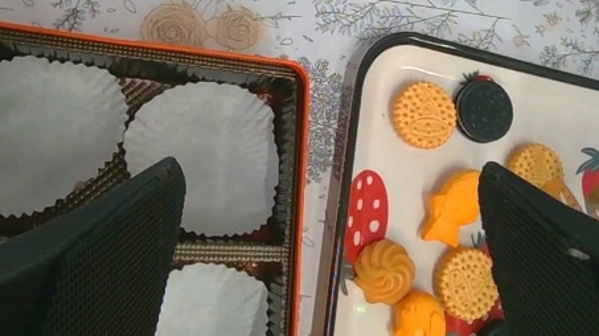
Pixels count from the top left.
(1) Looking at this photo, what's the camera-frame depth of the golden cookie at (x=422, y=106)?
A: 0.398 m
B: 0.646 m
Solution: A: 0.398 m
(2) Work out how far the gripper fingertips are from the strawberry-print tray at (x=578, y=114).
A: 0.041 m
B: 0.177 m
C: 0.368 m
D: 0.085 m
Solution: C: 0.368 m
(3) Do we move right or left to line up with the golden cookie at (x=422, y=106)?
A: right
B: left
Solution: A: right
